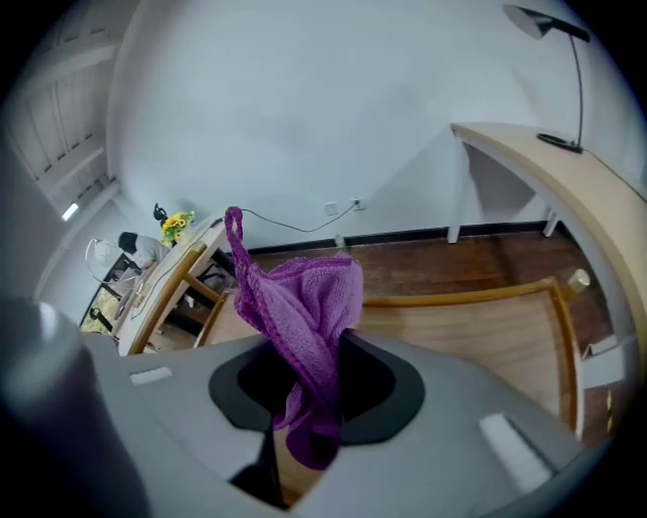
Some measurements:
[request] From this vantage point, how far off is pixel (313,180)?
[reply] The camera is 87.3 cm from pixel (313,180).
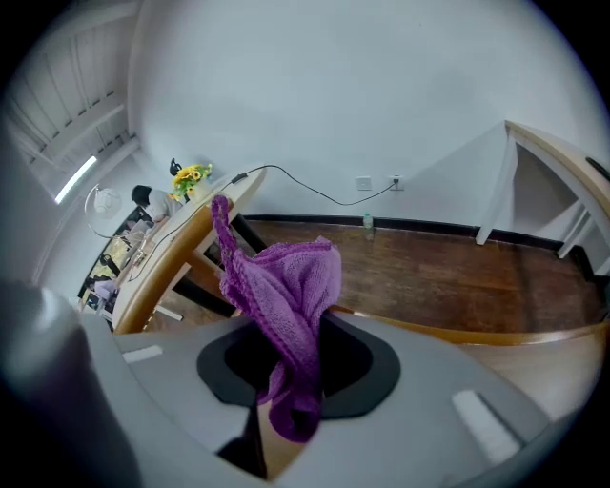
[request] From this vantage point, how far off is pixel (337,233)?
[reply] The camera is 109.2 cm from pixel (337,233).
